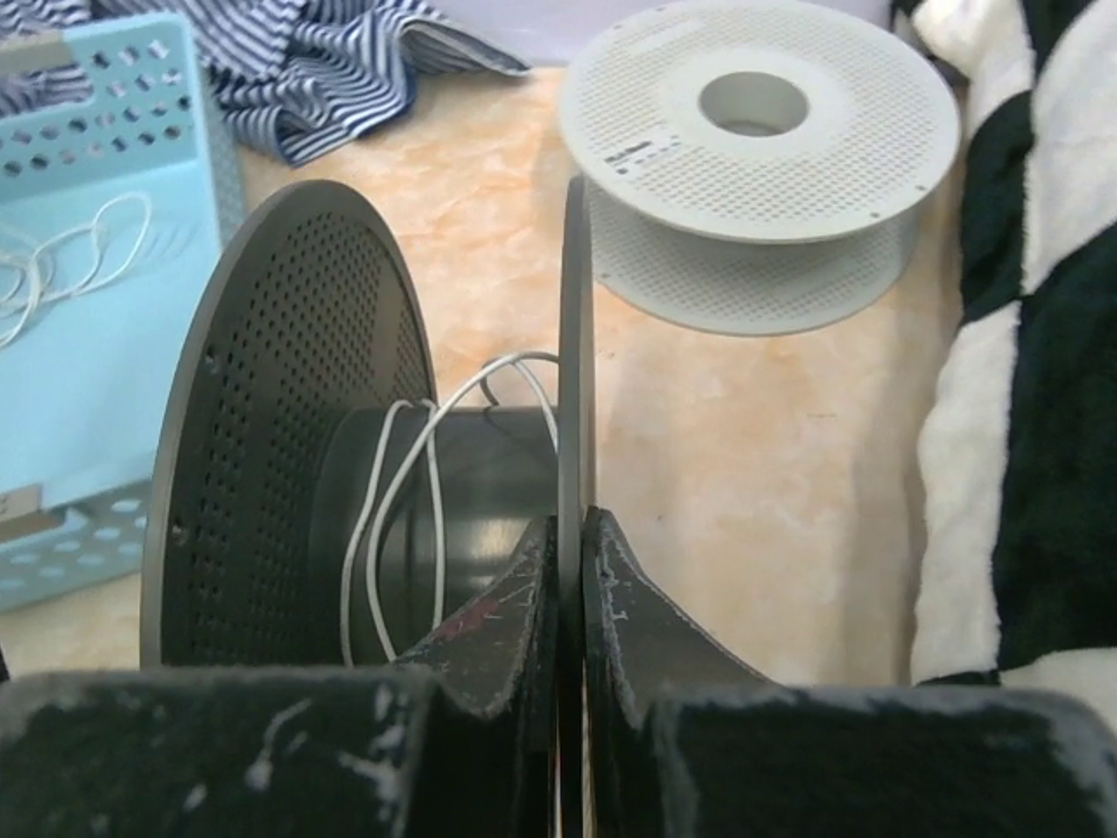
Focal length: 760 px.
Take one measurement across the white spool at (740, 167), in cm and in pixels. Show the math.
Physical size ~ 17.0 cm
Edge pixels: (582, 167), (946, 167)
Apparent size = 946 - 582 = 364 px
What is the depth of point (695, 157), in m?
0.355
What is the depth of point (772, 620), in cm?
30.1
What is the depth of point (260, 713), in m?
0.033
